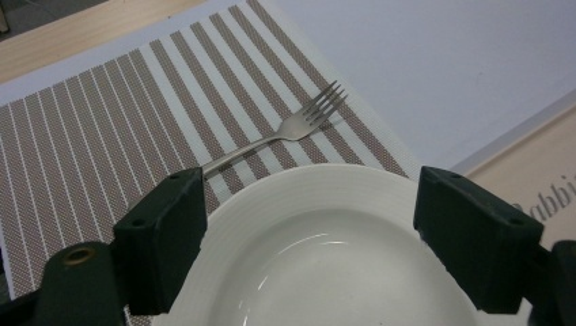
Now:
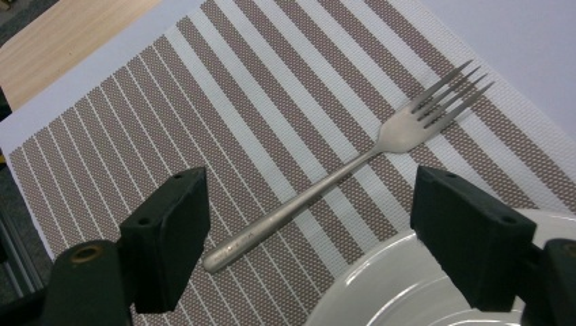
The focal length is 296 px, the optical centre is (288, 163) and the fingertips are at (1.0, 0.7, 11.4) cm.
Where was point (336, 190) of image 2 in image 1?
[243, 162]
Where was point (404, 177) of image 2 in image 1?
[292, 156]
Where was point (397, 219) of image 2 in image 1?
[283, 185]
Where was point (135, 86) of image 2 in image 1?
[106, 79]
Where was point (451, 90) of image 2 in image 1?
[326, 99]
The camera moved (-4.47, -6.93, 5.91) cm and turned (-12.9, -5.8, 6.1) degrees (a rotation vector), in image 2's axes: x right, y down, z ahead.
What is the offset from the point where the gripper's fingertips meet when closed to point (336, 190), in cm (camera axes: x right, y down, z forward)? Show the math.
Same point in image 1: (243, 162)
Lens distortion: small
Without the rotation = (243, 162) rotated by (12.9, 5.8, -6.1) degrees = (269, 98)
Parallax in y = 98 - 190 = -92 px
Pixels from centre = 98 - 163 = -65 px
Depth = (focal length * move down - pixels from centre * move ahead) / parallax = (296 * (-6.93) - (-65) * 5.91) / (-92) = (-2051.28 - (-384.15)) / (-92) = -1667.13 / (-92) = 18.1 cm
Right of the camera = (x - centre x) * depth / focal length = (336 - 288) * 18.1 / 296 = 2.9 cm
Down from the camera = (y - centre y) * depth / focal length = (190 - 163) * 18.1 / 296 = 1.7 cm
From the fingertips = (right, down, depth) - fingertips = (2.9, 1.7, 18.1) - (1.0, 0.7, 11.4) = (1.9, 1.0, 6.7) cm
Between the fingers? no
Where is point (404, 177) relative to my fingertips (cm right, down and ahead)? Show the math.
Same point in image 1: (292, 156)
Lens distortion: small
Without the rotation = (292, 156) rotated by (12.9, 5.8, -6.1) degrees = (318, 86)
Parallax in y = 86 - 177 = -91 px
Pixels from centre = 86 - 163 = -77 px
Depth = (focal length * move down - pixels from centre * move ahead) / parallax = (296 * (-6.93) - (-77) * 5.91) / (-91) = (-2051.28 - (-455.07)) / (-91) = -1596.21 / (-91) = 17.5 cm
Right of the camera = (x - centre x) * depth / focal length = (404 - 288) * 17.5 / 296 = 6.9 cm
Down from the camera = (y - centre y) * depth / focal length = (177 - 163) * 17.5 / 296 = 0.8 cm
From the fingertips = (right, down, depth) - fingertips = (6.9, 0.8, 17.5) - (1.0, 0.7, 11.4) = (5.9, 0.1, 6.1) cm
Between the fingers? no
